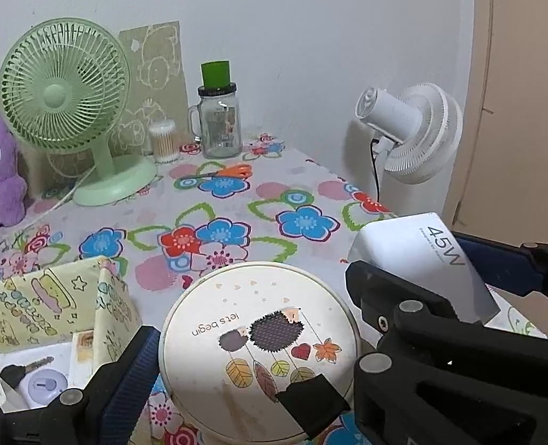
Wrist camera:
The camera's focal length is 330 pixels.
Input: In this picture, how far from the camera is the yellow patterned box at (x=15, y=298)? Report lengths in meters. Format: JSON
Output: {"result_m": 0.223}
Input: Does the spot at (x=352, y=249) appear deeper in the image than the spot at (x=261, y=20)? Format: JSON
Output: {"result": false}
Input: What's the distance from my viewpoint to the spot at (x=170, y=315)? Report lengths in meters. Format: JSON
Output: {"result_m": 0.115}
Input: The spot at (x=312, y=11) is how far from the camera? Report lengths in meters. Format: JSON
Output: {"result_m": 0.683}
Input: Does the spot at (x=112, y=403) lie beyond 0.03 meters of the camera? Format: JSON
Output: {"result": true}
Input: Is the spot at (x=426, y=53) more distant from the camera than 0.6 meters? Format: JSON
Output: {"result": true}
Input: How far away does the spot at (x=239, y=76) sit from the point where this was shot? Report lengths in meters. Format: JSON
Output: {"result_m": 0.696}
Input: What's the straight distance from the spot at (x=112, y=403) over to the yellow patterned box at (x=15, y=298)? Report lengths in meters. Format: JSON
Output: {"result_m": 0.249}
